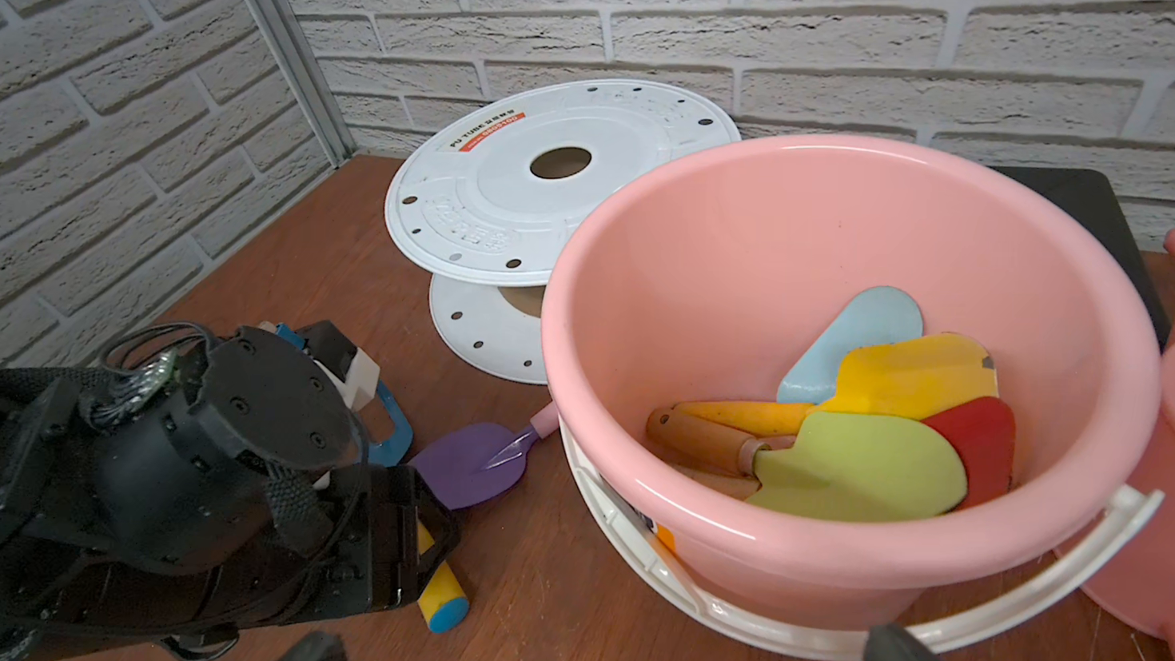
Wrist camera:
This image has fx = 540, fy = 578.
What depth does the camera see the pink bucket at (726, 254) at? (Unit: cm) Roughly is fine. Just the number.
31
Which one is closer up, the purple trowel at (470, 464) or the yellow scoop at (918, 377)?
yellow scoop
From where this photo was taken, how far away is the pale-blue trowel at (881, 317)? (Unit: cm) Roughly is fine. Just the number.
30
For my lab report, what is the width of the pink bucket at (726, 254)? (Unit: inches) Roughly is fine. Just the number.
8
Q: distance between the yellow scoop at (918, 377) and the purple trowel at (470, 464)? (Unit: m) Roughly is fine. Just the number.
0.29
